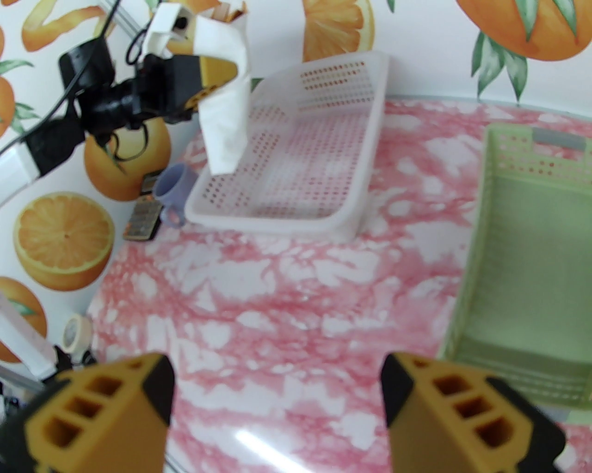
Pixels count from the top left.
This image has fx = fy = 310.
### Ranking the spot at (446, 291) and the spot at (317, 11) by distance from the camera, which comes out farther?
the spot at (317, 11)

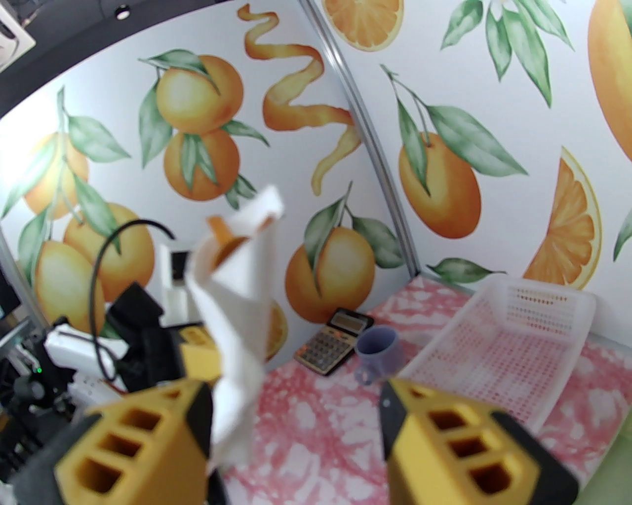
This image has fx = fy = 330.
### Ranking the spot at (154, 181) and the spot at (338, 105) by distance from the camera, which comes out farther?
the spot at (338, 105)

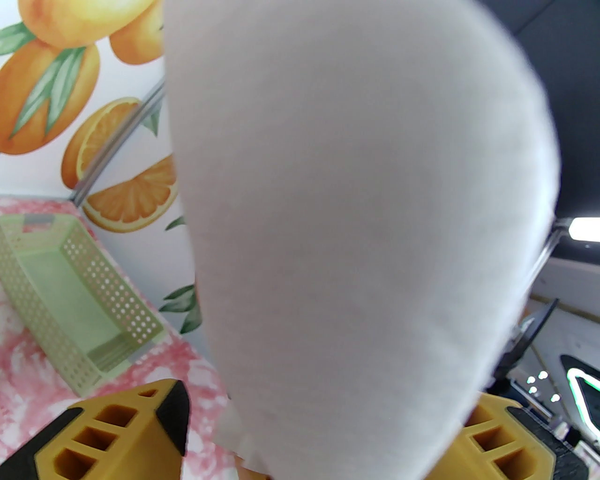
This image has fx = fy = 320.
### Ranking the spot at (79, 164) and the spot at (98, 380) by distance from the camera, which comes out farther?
the spot at (79, 164)

